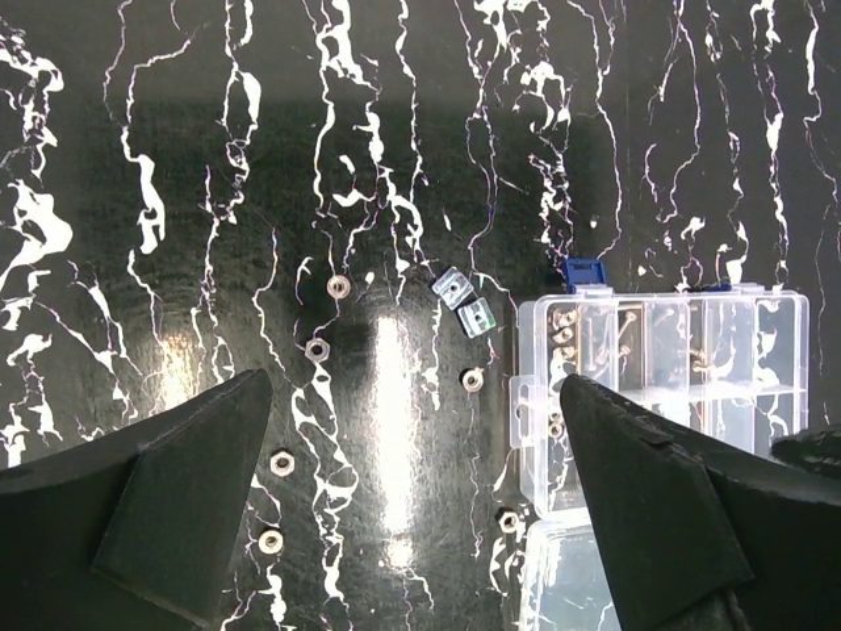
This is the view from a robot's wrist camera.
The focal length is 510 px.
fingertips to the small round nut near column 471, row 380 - 17.9 cm
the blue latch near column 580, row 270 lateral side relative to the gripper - Right
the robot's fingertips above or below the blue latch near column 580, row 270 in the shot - Below
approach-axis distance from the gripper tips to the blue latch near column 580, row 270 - 15.1 cm
